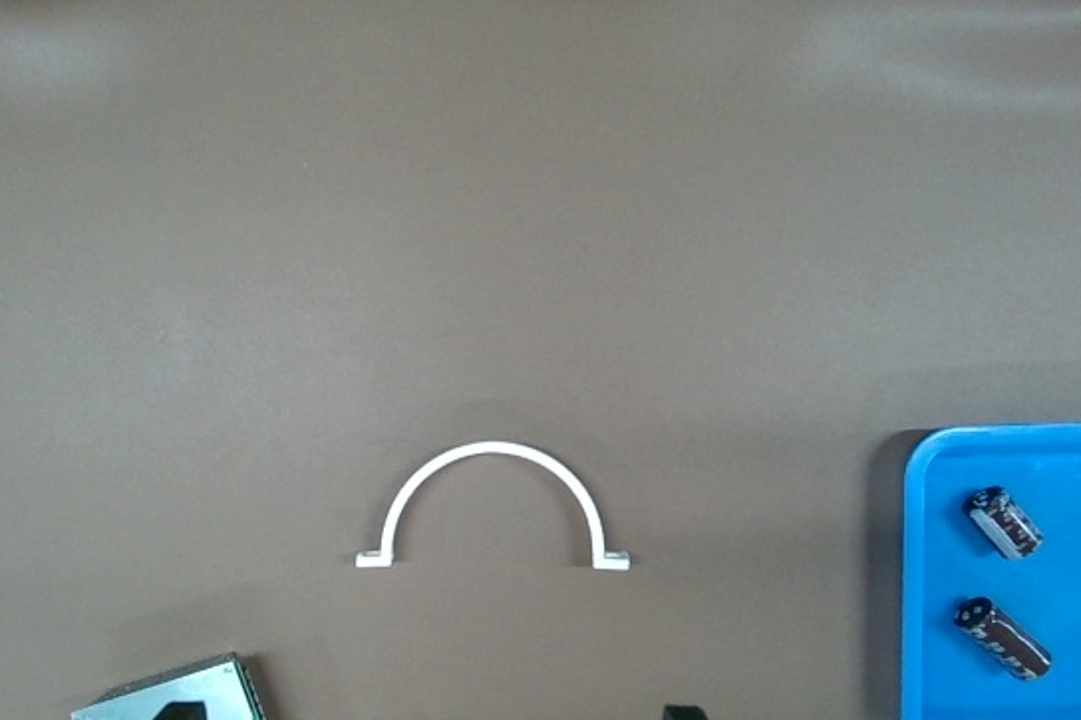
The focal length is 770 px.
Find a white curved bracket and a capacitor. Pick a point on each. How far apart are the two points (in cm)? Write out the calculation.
White curved bracket: pixel (372, 557), depth ≈ 56.1 cm
Capacitor: pixel (978, 617), depth ≈ 55.3 cm
Difference in the image plane ≈ 44.1 cm
Depth difference = 56.1 - 55.3 = 0.8 cm
Distance = √(difference in the image plane² + depth difference²) = √(44.1² + 0.8²) = 44.1 cm
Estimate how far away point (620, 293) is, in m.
0.566
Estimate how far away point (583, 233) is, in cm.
56.4
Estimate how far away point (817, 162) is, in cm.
55.5
